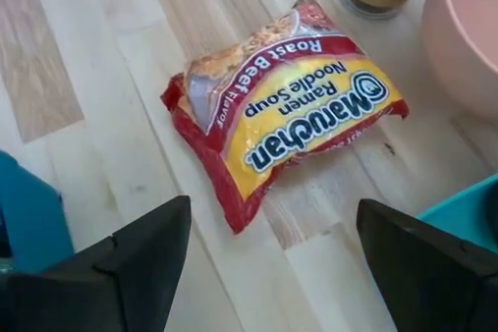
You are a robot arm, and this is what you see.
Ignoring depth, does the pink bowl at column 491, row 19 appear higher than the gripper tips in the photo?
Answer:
Yes.
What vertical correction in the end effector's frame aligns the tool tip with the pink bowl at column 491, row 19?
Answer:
Up 6.9 cm.
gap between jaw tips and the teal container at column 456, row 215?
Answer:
Around 17.0 cm.
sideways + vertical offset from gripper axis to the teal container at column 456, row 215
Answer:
Right 13.2 cm and down 5.7 cm.
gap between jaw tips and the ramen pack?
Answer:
Around 8.5 cm.
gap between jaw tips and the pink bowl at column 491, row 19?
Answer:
Around 25.6 cm.
